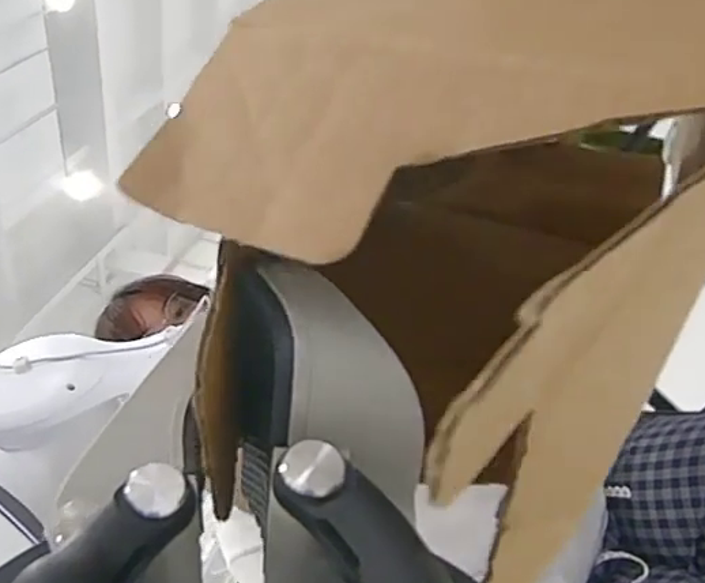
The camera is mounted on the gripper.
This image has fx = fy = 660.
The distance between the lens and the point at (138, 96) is 5.02 metres.
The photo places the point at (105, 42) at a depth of 4.50 metres.
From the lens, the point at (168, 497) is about 0.08 metres away.
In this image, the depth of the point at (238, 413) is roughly 0.11 metres.
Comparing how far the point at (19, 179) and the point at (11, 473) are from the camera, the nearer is the point at (11, 473).
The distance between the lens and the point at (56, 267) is 4.85 metres.
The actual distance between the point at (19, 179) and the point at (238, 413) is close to 4.83 metres.
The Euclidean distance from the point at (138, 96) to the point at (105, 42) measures 0.58 metres.
